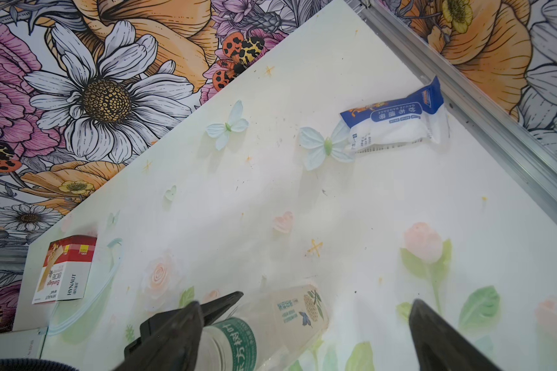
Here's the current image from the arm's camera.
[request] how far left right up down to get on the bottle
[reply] Left: 5.4 cm; down: 7.5 cm
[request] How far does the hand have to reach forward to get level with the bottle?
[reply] About 2.9 cm
